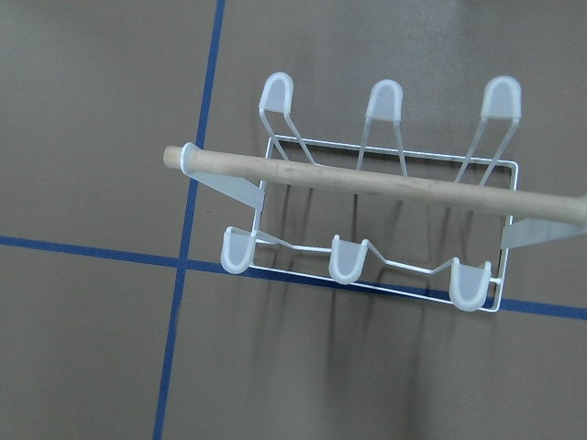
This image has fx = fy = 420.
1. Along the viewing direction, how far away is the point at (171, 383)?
42.5 centimeters
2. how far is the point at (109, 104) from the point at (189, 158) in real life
28.1 centimeters
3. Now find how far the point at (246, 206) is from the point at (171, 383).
19.3 centimeters
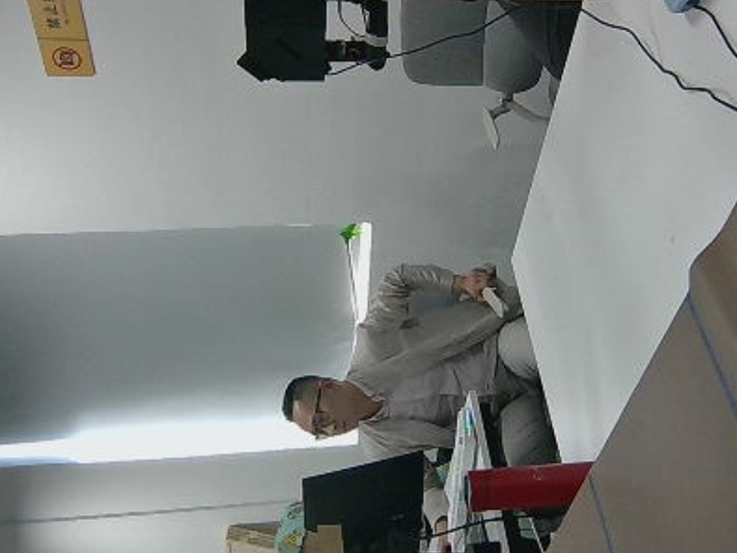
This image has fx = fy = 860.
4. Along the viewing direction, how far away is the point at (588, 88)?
138.5 centimeters
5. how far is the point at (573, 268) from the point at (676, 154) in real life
43.9 centimeters
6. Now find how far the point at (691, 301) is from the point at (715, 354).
6.7 centimeters
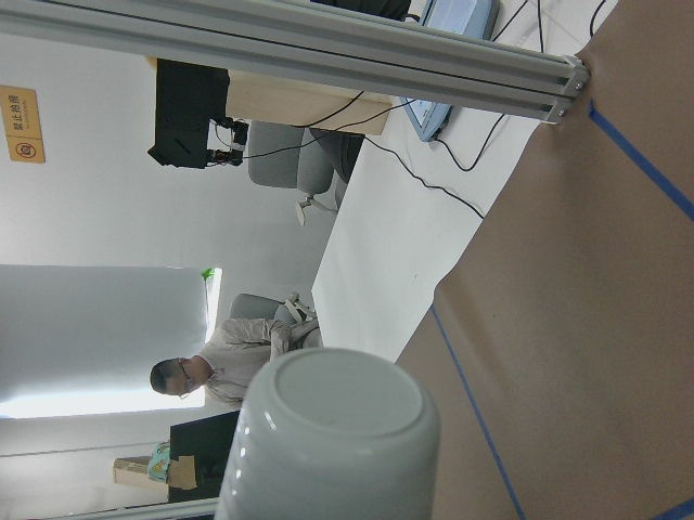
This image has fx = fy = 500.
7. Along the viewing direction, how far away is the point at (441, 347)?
79.8 centimeters
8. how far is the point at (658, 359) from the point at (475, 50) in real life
33.3 centimeters
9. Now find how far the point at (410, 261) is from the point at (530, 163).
53.5 centimeters
